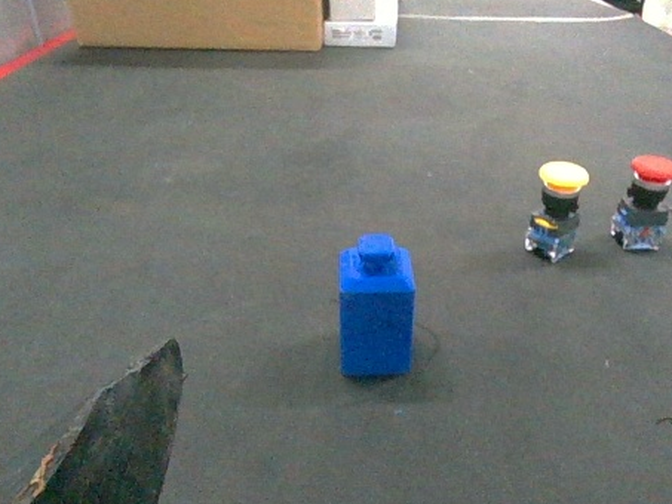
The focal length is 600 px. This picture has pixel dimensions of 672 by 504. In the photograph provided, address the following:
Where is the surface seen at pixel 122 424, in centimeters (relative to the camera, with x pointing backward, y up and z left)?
(-8.4, -2.4, 2.9)

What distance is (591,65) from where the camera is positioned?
1.056 metres

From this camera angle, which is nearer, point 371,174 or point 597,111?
point 371,174

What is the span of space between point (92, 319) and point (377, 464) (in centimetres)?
24.6

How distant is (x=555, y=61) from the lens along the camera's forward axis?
1.077m

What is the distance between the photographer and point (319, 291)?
0.481 m

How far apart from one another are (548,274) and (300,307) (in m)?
0.206

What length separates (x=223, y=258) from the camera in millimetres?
526

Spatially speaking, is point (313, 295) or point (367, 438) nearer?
point (367, 438)

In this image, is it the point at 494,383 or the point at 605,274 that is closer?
the point at 494,383

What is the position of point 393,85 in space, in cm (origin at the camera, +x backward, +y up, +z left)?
(-95.2, 26.7, -9.3)

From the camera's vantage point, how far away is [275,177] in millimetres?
669

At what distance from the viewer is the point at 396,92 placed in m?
0.922

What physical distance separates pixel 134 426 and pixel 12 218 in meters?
0.585

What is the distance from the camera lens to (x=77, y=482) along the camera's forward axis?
75 millimetres

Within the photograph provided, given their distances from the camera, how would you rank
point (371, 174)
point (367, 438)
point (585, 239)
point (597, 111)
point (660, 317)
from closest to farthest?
point (367, 438) → point (660, 317) → point (585, 239) → point (371, 174) → point (597, 111)

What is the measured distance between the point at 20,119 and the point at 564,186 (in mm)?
721

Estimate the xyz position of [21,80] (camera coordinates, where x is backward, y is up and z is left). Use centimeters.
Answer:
(-98.9, 27.6, 50.2)

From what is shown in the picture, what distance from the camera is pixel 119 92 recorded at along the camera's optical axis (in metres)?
0.933

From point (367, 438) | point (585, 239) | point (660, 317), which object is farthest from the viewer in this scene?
point (585, 239)

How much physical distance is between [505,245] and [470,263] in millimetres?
45

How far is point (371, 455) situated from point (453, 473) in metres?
0.047

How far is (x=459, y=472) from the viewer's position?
0.334 metres
